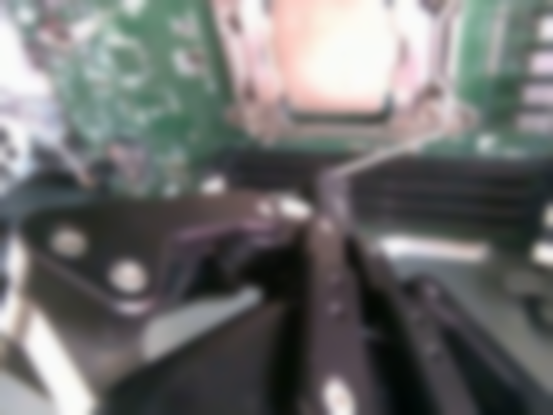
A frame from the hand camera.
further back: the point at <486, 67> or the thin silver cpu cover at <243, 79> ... thin silver cpu cover at <243, 79>
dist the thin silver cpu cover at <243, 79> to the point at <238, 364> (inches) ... 4.8
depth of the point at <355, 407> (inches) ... 2.4
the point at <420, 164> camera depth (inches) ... 6.6
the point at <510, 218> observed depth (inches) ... 6.8
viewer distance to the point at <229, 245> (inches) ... 4.2
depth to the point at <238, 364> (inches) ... 2.7
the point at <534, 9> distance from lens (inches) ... 4.8
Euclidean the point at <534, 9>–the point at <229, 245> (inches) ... 4.5
